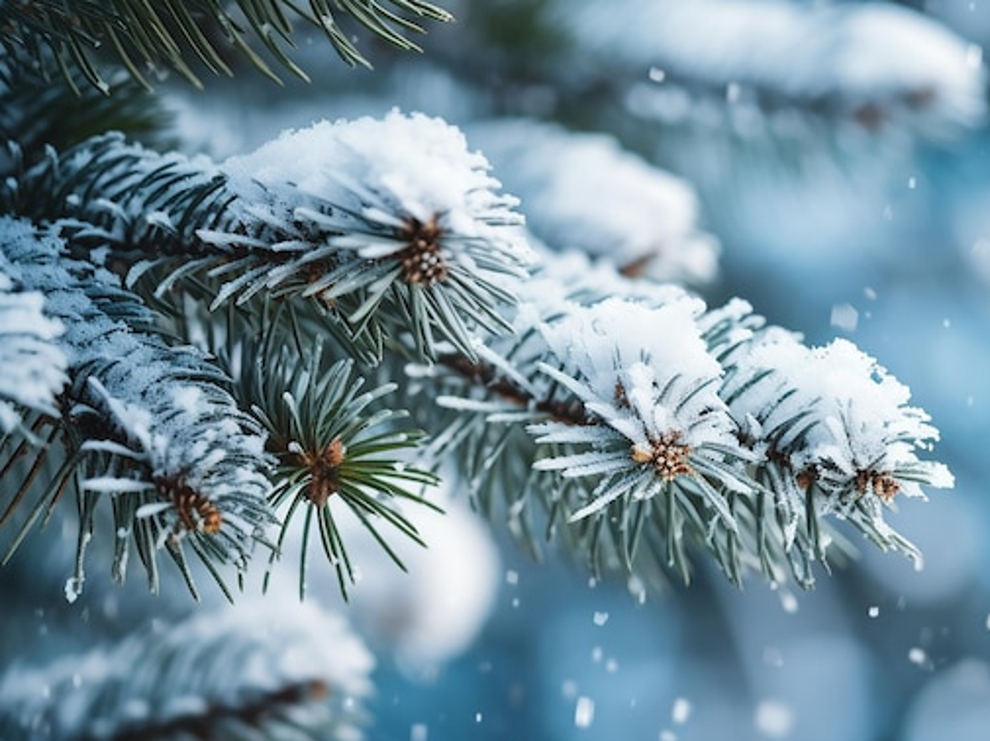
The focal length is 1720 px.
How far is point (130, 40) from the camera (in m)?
0.47
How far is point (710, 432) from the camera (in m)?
0.43
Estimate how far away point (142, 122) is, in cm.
55.9
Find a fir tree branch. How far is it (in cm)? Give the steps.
Position in the image: (675, 430)
Edge pixels: (420, 387), (949, 477)
Span in the image = sqrt((949 - 420)^2 + (477 - 387)^2) = 537 px
Actual span ≈ 14.0 cm
Depth = focal length * actual span / span in the image = 1720 * 14.0 / 537 = 44.8 cm
